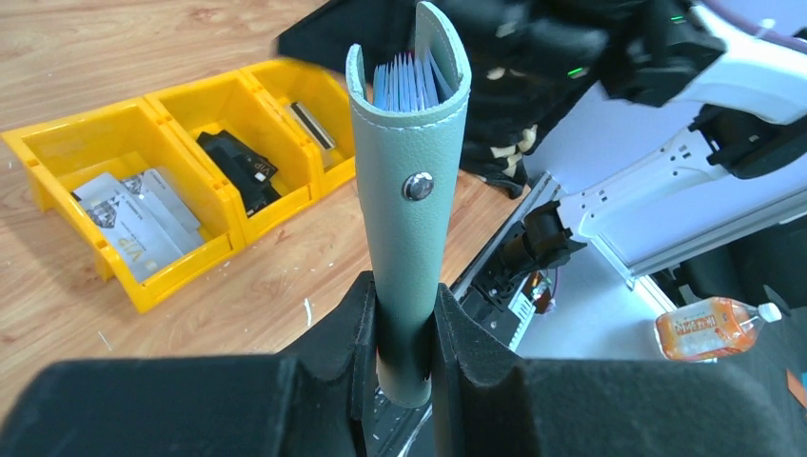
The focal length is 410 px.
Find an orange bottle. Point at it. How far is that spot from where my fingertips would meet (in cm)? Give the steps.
Where the fingertips would meet: pixel (408, 284), depth: about 14.9 cm
Orange bottle: pixel (710, 328), depth: about 75.6 cm
Ahead = object depth - fingertip depth = 75.6 - 14.9 = 60.7 cm
Right of the fingertips: about 55.8 cm
Down from the fingertips: about 16.0 cm
Straight-line distance = sqrt(ahead^2 + right^2 + down^2) = sqrt(60.7^2 + 55.8^2 + 16.0^2) = 84.0 cm
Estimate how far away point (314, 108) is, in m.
0.613
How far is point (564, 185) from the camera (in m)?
0.926
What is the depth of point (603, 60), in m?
0.280
